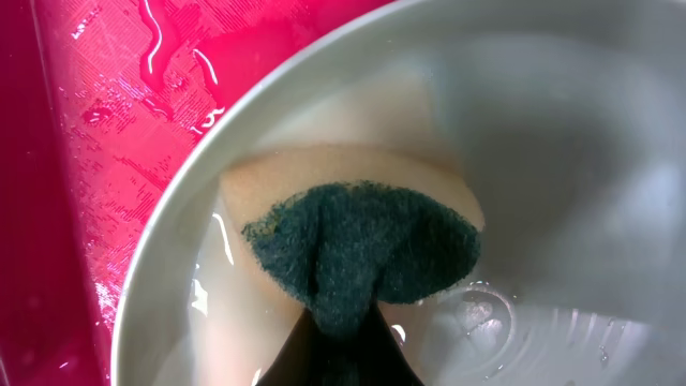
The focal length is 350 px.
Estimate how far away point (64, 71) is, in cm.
7.4
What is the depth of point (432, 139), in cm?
8.9
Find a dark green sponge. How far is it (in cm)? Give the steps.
Location: (358, 242)
Edge pixels: (282, 286), (441, 205)
Size in the image = sqrt((441 - 282)**2 + (286 - 205)**2) = 178 px
Physical size ~ 4.5 cm
Distance from the camera = focal length * physical size / size in the image = 350 * 4.5 / 178 = 8.8 cm
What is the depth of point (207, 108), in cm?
8.0
